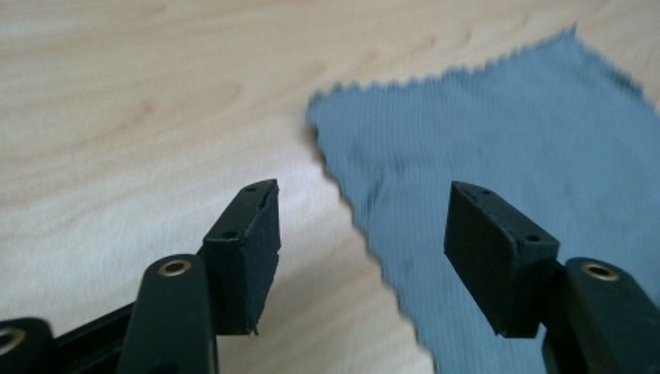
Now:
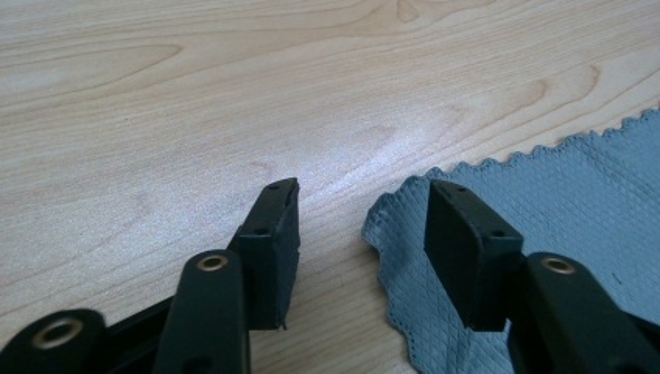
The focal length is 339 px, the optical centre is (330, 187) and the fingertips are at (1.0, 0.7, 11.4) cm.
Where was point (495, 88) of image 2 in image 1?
[398, 38]
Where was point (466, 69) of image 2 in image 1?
[377, 26]
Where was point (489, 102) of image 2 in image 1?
[393, 46]
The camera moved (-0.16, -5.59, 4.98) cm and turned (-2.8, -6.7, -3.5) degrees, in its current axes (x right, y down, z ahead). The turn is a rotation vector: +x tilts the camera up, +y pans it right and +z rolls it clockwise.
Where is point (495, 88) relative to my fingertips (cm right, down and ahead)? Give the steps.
Same point in image 1: (398, 38)
Lens distortion: small
With the camera's turn undone = (398, 38) rotated by (2.8, 6.7, 3.5) degrees = (453, 18)
Parallax in y = 18 - 88 = -70 px
Pixels from centre = 18 - 187 = -169 px
Depth = (focal length * move down - pixels from centre * move ahead) / parallax = (339 * (-5.59) - (-169) * 4.98) / (-70) = (-1895.01 - (-841.62)) / (-70) = -1053.39 / (-70) = 15.0 cm
Right of the camera = (x - centre x) * depth / focal length = (495 - 330) * 15.0 / 339 = 7.3 cm
Down from the camera = (y - centre y) * depth / focal length = (88 - 187) * 15.0 / 339 = -4.4 cm
Offset = (right, down, depth) - fingertips = (7.3, -4.4, 15.0) - (1.0, 0.7, 11.4) = (6.3, -5.1, 3.6) cm
Would the fingertips close on that exact spot? no
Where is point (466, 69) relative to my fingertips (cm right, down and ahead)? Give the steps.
Same point in image 1: (377, 26)
Lens distortion: small
With the camera's turn undone = (377, 26) rotated by (2.8, 6.7, 3.5) degrees = (431, 5)
Parallax in y = 5 - 69 = -64 px
Pixels from centre = 5 - 187 = -182 px
Depth = (focal length * move down - pixels from centre * move ahead) / parallax = (339 * (-5.59) - (-182) * 4.98) / (-64) = (-1895.01 - (-906.36)) / (-64) = -988.65 / (-64) = 15.4 cm
Right of the camera = (x - centre x) * depth / focal length = (466 - 330) * 15.4 / 339 = 6.2 cm
Down from the camera = (y - centre y) * depth / focal length = (69 - 187) * 15.4 / 339 = -5.4 cm
Offset = (right, down, depth) - fingertips = (6.2, -5.4, 15.4) - (1.0, 0.7, 11.4) = (5.2, -6.1, 4.0) cm
Would the fingertips close on that exact spot? no
